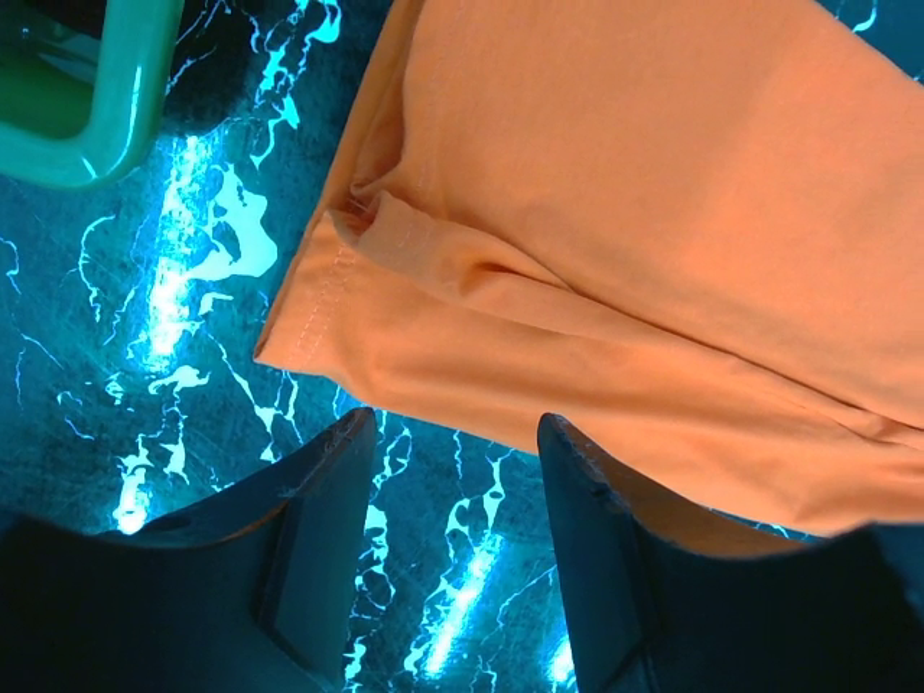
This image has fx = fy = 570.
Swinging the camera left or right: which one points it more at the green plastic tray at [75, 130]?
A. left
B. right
A
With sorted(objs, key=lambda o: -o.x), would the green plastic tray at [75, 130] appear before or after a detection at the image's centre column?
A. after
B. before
A
